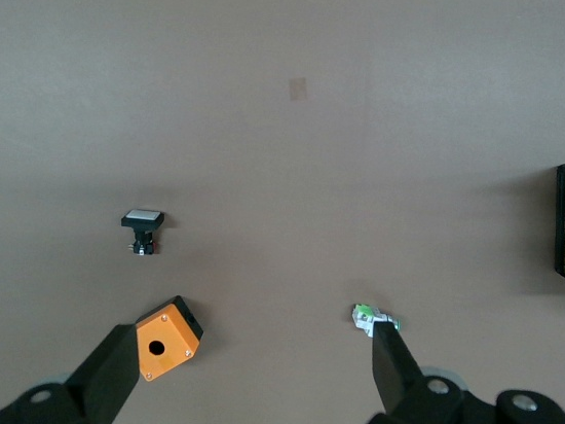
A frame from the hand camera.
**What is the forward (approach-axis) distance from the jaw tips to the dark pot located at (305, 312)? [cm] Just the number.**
Not visible

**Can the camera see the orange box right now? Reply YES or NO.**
YES

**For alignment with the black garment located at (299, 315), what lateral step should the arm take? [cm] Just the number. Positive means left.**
Not in this picture

